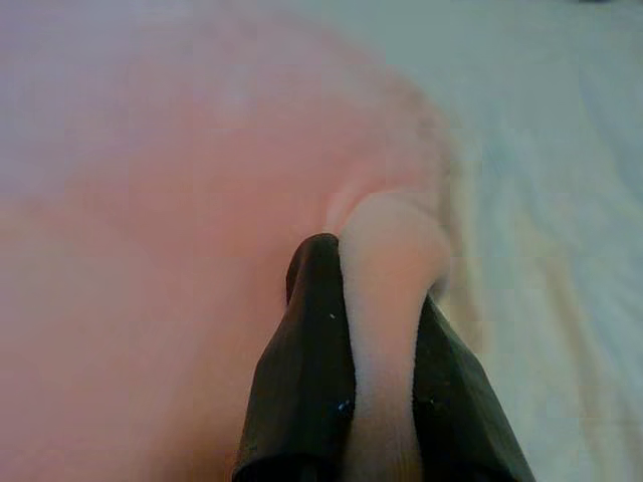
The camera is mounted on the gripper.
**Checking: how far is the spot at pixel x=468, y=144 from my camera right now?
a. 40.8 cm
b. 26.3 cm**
a. 40.8 cm

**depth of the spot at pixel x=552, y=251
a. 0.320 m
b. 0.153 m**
a. 0.320 m

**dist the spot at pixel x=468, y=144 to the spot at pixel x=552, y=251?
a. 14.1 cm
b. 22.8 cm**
a. 14.1 cm

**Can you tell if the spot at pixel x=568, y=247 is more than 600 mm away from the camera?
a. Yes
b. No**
b. No

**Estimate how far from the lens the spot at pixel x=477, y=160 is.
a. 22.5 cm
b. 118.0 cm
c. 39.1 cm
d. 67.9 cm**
c. 39.1 cm

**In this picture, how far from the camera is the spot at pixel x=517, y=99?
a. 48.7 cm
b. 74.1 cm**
a. 48.7 cm

